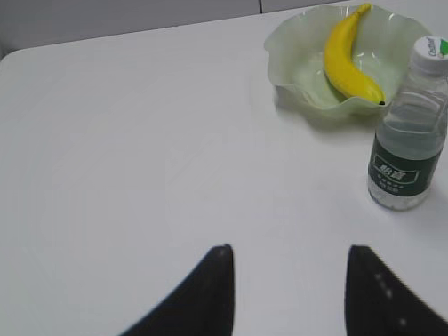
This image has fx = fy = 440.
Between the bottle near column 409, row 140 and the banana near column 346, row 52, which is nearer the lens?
bottle
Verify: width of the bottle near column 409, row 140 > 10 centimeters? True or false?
false
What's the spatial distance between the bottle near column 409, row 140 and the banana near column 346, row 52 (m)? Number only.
0.246
